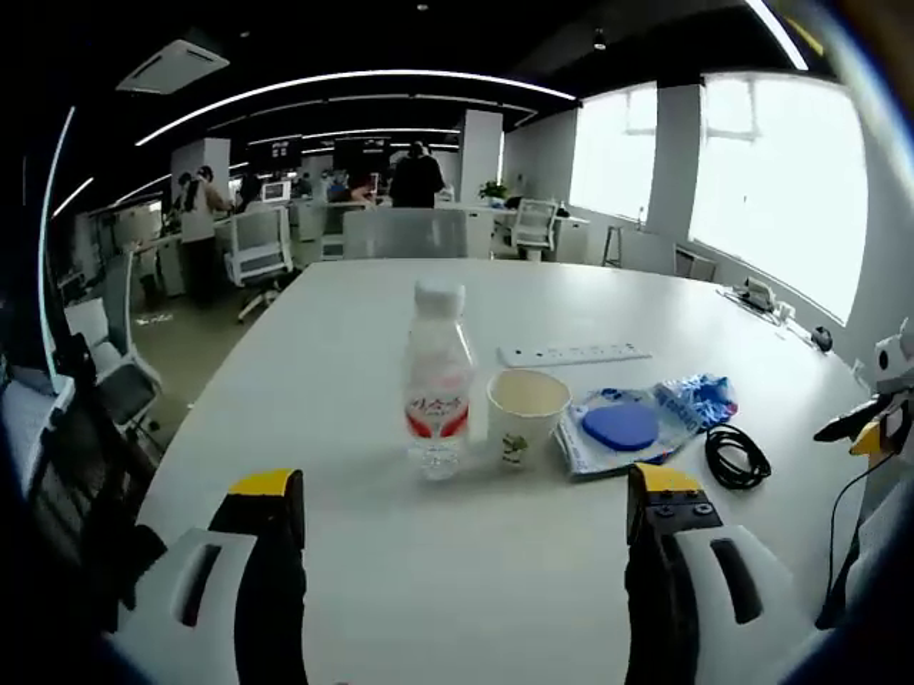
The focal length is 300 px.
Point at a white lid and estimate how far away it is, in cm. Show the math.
Pixel: (439, 298)
Edges: (414, 298), (464, 298)
Size in the image = 464 - 414 = 50 px
Physical size ≈ 3.0 cm
Depth = focal length × physical size / size in the image = 300 × 3.0 / 50 = 18.0 cm
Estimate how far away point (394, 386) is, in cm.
36.9
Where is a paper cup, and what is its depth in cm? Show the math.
Pixel: (529, 400)
Edges: (496, 451), (540, 372)
Size in the image = √((540 - 496)² + (451 - 372)²) = 90 px
Physical size ≈ 8.3 cm
Depth = focal length × physical size / size in the image = 300 × 8.3 / 90 = 27.7 cm
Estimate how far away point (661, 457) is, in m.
0.268
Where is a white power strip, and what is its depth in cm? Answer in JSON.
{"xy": [516, 357], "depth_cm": 44.7}
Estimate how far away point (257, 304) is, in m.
2.231
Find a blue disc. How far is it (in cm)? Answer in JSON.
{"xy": [626, 427], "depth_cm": 30.3}
